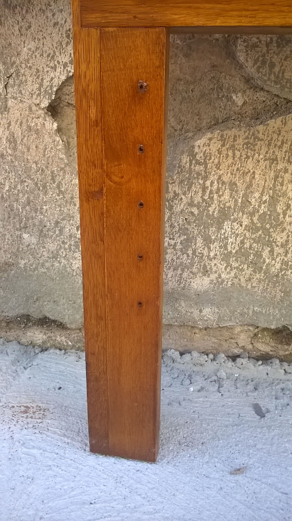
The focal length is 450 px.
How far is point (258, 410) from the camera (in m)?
0.638
